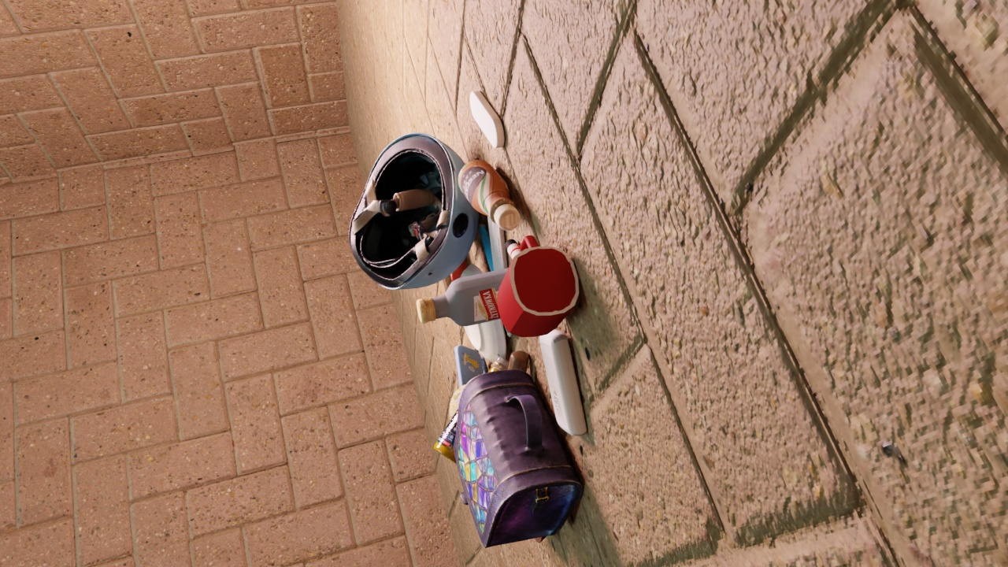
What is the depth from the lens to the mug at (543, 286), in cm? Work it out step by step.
Edge pixels: (532, 235), (532, 337)
Actual size across the view ≈ 12.2 cm
Size in the image = 337 - 235 = 102 px
Focal length ≈ 720 px
Depth = focal length * actual size / size in the image = 720 * 12.2 / 102 = 86.1 cm
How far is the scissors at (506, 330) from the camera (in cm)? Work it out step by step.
Edge pixels: (490, 248), (505, 336)
Actual size across the view ≈ 14.8 cm
Size in the image = sqrt((505 - 490)^2 + (336 - 248)^2) = 89 px
Depth = focal length * actual size / size in the image = 720 * 14.8 / 89 = 119.7 cm
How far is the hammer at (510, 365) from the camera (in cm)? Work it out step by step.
Edge pixels: (530, 355), (461, 494)
Actual size across the view ≈ 25.7 cm
Size in the image = sqrt((530 - 461)^2 + (494 - 355)^2) = 155 px
Depth = focal length * actual size / size in the image = 720 * 25.7 / 155 = 119.4 cm
